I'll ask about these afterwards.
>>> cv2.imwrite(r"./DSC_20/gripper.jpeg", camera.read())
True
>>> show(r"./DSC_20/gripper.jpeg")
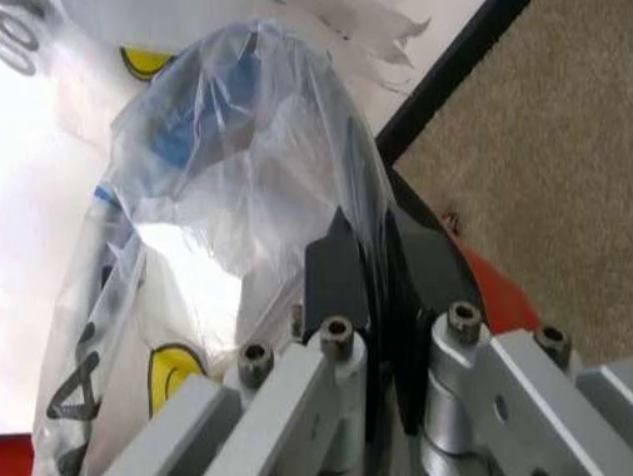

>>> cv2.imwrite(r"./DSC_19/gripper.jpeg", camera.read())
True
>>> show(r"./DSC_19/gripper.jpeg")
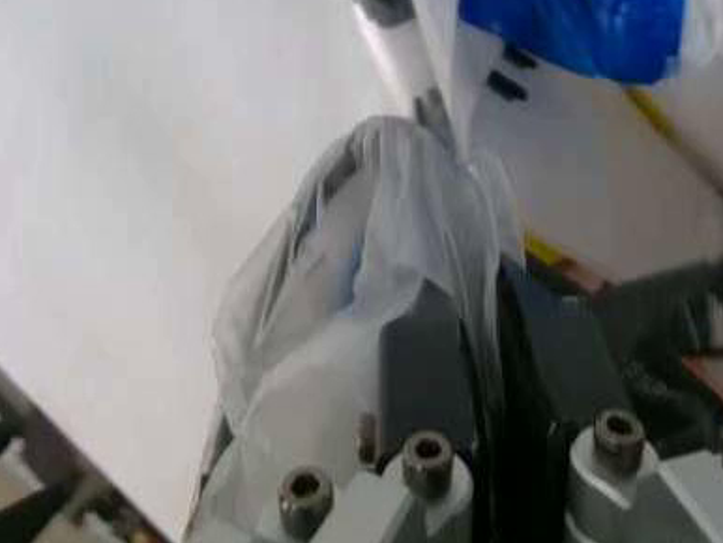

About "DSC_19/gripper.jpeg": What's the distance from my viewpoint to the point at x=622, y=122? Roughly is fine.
Approximately 31 cm.

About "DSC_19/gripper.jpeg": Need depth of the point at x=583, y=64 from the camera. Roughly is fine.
Approximately 28 cm.

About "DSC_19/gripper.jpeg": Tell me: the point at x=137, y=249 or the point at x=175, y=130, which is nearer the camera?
The point at x=175, y=130.

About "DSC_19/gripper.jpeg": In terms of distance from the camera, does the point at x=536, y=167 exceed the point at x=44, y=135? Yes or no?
No.

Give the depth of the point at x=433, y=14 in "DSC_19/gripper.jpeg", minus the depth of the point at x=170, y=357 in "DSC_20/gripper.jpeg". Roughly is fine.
8 cm.

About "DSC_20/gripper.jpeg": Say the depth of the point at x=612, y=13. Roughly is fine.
Approximately 41 cm.

